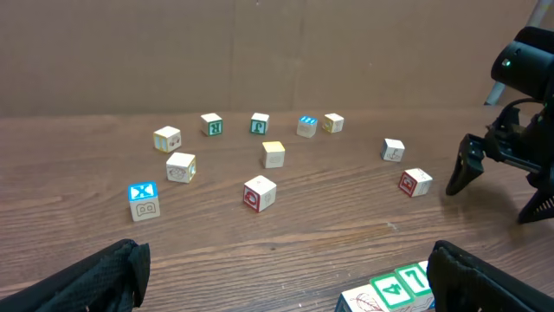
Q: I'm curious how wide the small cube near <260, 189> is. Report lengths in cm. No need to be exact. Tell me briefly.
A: Around 4cm across.
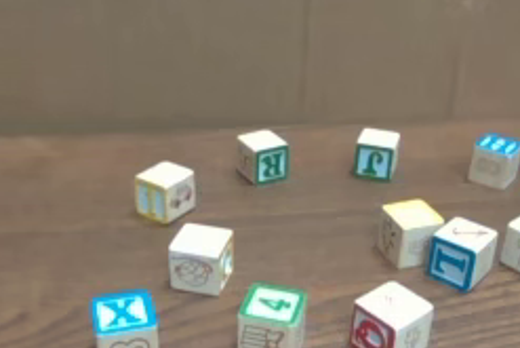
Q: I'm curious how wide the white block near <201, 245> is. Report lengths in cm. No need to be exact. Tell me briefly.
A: Around 4cm across.
